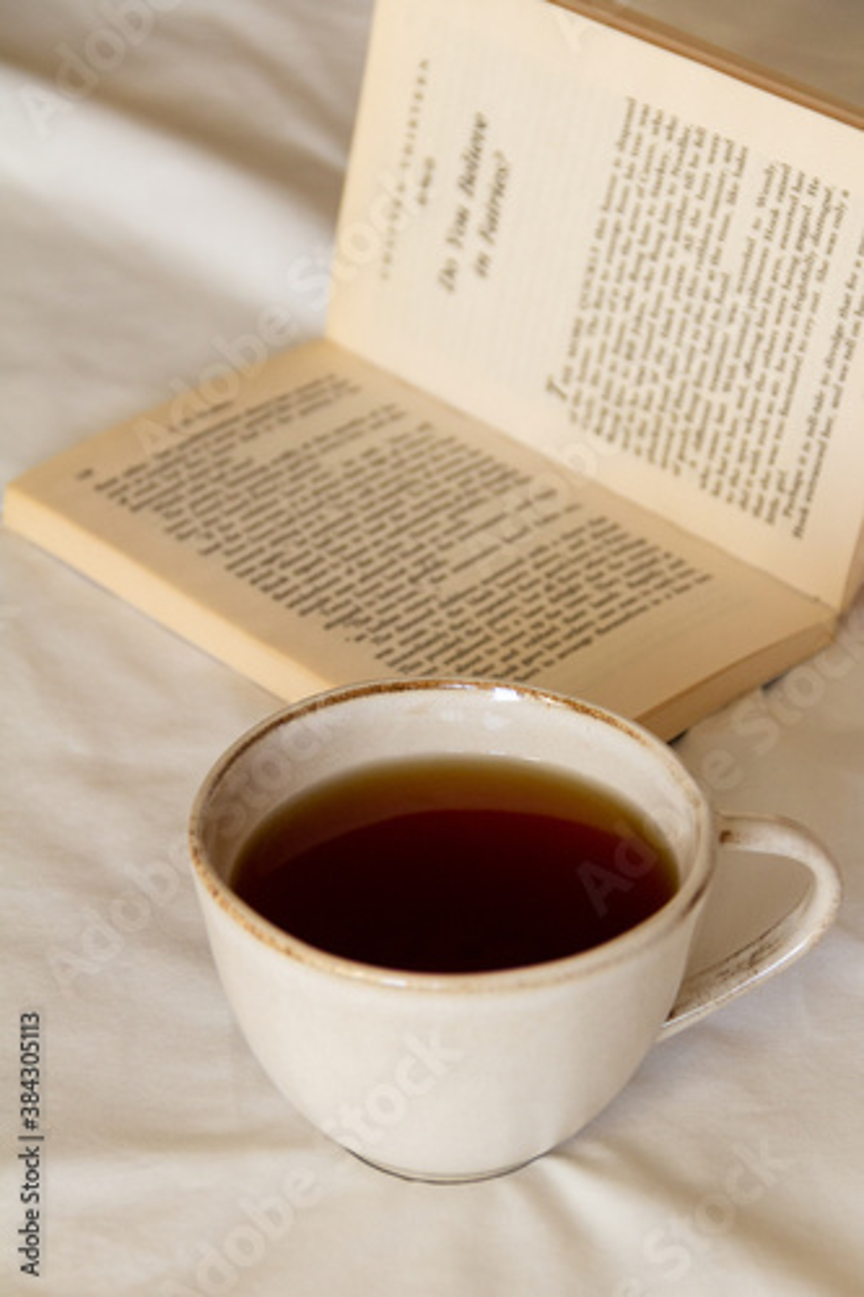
* **camera depth of the cup handle:** 58.6 centimeters.
* **the surface at (79, 608) vs the dark tea liquid closest:** The dark tea liquid.
* **camera-to-white ceramic teacup distance:** 52.4 centimeters.
* **measured depth of the cup rim:** 51.7 centimeters.
* **camera depth of the surface at (457, 691):** 58.8 centimeters.
* **the surface at (803, 299) depth (from camera):** 73.7 centimeters.
